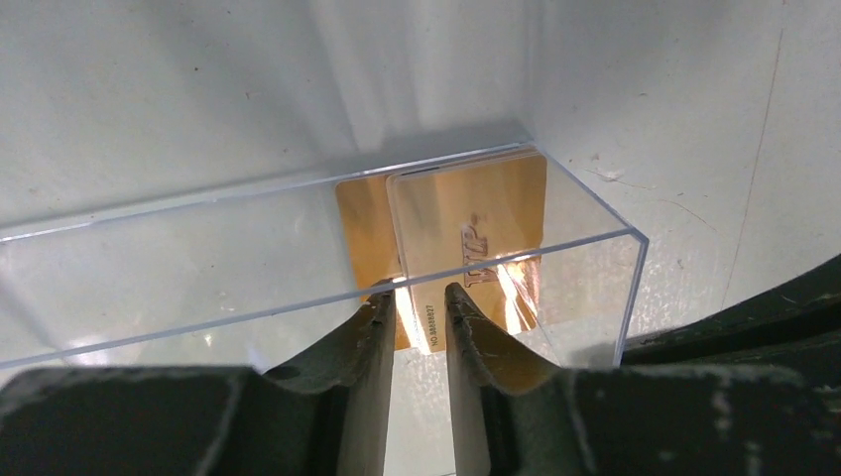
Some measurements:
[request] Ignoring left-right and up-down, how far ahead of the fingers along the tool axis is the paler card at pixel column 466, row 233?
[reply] 2.2 centimetres.
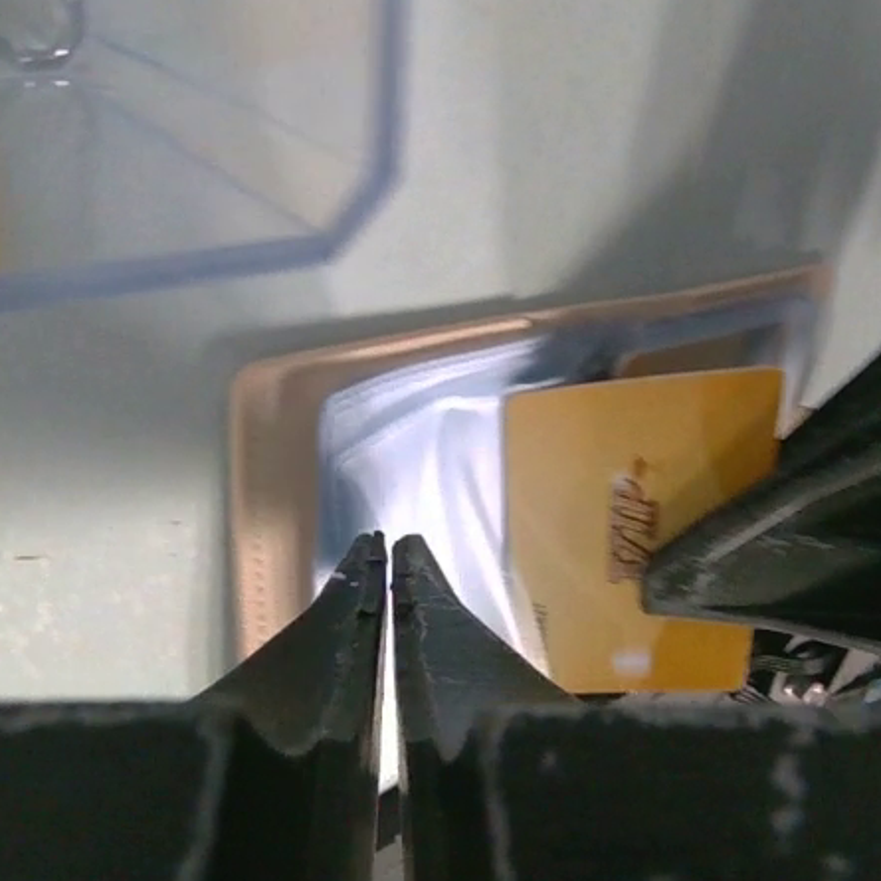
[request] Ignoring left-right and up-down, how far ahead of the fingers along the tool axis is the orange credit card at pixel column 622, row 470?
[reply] 2.6 centimetres.
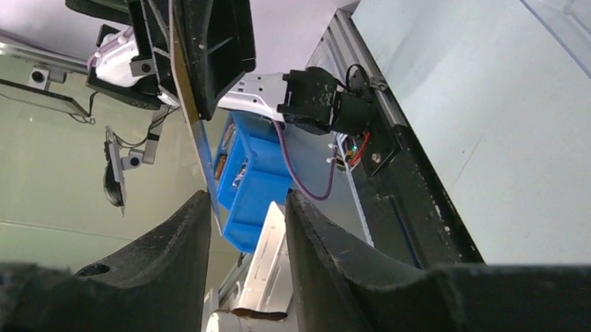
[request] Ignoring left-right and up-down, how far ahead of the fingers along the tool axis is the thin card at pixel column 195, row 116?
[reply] 4.1 centimetres.
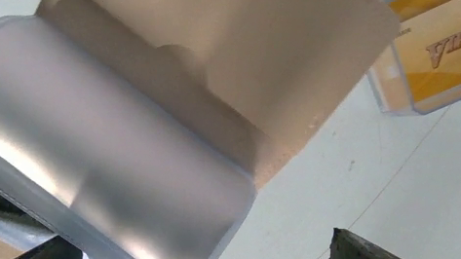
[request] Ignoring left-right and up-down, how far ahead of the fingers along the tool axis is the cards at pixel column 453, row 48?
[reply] 17.0 centimetres.
